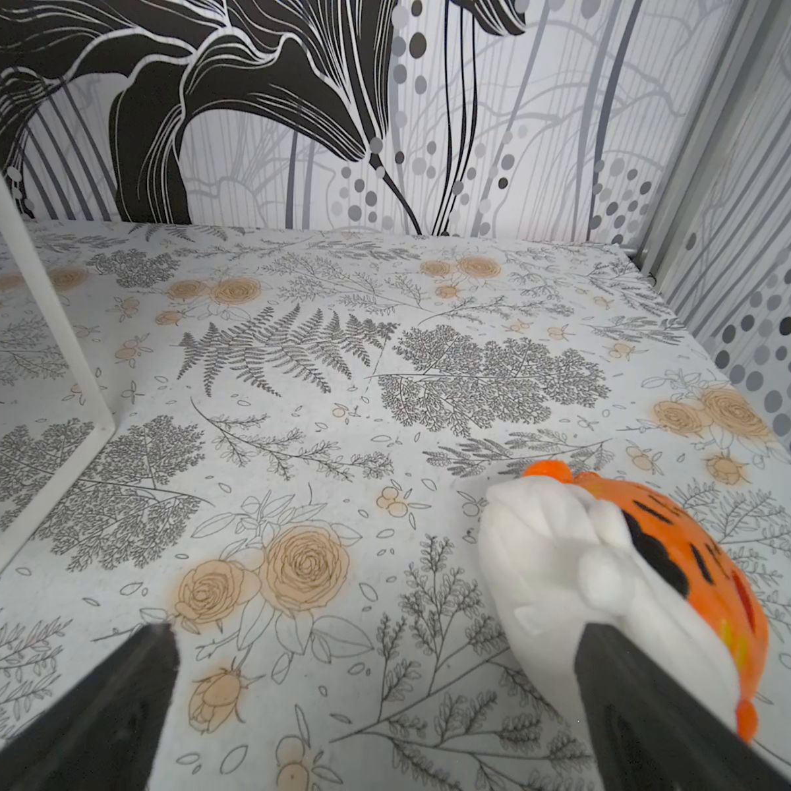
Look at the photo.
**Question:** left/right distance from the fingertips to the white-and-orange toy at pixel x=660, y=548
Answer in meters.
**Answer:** 0.090 meters right

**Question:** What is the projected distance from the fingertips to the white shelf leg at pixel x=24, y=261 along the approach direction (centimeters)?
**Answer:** 12.6 centimeters

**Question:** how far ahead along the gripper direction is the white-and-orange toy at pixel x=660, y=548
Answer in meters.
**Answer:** 0.045 meters

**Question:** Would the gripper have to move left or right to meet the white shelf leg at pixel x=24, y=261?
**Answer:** left

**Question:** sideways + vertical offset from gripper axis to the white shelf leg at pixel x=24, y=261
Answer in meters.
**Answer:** 0.150 meters left; 0.052 meters up

